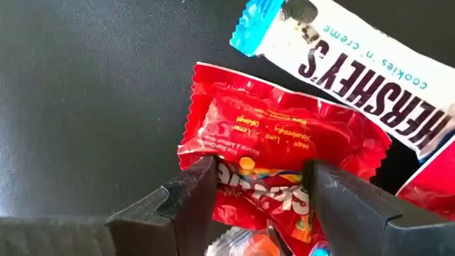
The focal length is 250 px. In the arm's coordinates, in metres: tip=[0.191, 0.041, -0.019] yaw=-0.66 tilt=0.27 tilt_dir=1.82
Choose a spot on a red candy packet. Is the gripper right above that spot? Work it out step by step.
Red candy packet: pixel (268, 126)
Going straight down, the gripper lands at: (268, 168)
Offset right in the image ≈ 0.002 m
Offset up in the image ≈ 0.022 m
Image right, in the arm's axes = (cos(yaw), sin(yaw)) = (cos(-0.66), sin(-0.66)) = (0.790, -0.613)
Image up, in the arm's axes = (-sin(yaw), cos(yaw)) = (0.613, 0.790)
Move = offset right × image right + offset up × image up = 0.002 × (0.790, -0.613) + 0.022 × (0.613, 0.790) = (0.015, 0.016) m
Target = tip + move = (0.191, 0.041) + (0.015, 0.016) = (0.206, 0.057) m
Distance to move = √(0.015² + 0.016²) = 0.022 m
Lined up (within 0.02 m)? 0.022 ≥ 0.02, so no
